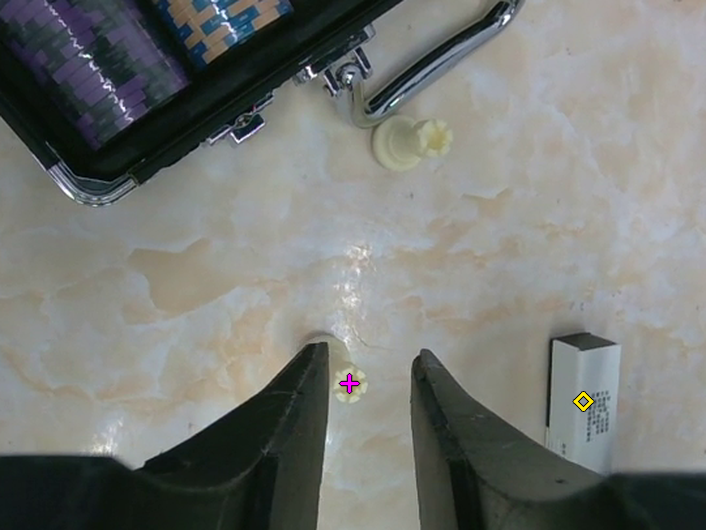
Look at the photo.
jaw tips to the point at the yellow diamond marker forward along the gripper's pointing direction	6.3 centimeters
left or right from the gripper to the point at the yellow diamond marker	right
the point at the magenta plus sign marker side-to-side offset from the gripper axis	0.7 centimeters to the left
